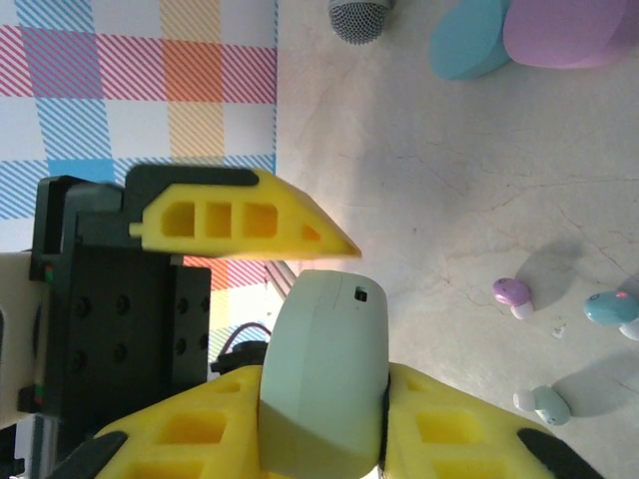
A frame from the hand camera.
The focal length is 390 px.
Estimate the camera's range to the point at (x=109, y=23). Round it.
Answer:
Somewhere near 55 centimetres.
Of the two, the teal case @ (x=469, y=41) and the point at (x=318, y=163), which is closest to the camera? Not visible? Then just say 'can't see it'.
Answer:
the teal case @ (x=469, y=41)
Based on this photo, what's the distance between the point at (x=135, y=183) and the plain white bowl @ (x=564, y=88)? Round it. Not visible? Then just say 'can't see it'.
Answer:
can't see it
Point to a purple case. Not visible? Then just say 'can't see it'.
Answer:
(x=569, y=30)
